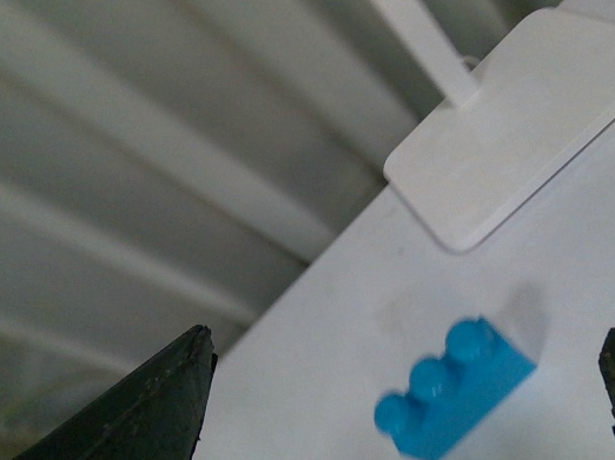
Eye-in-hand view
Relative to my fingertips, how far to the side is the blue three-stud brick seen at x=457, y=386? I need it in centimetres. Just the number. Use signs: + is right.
5.3
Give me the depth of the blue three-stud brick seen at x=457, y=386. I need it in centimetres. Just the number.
29.2
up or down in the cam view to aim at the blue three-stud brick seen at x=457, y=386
down
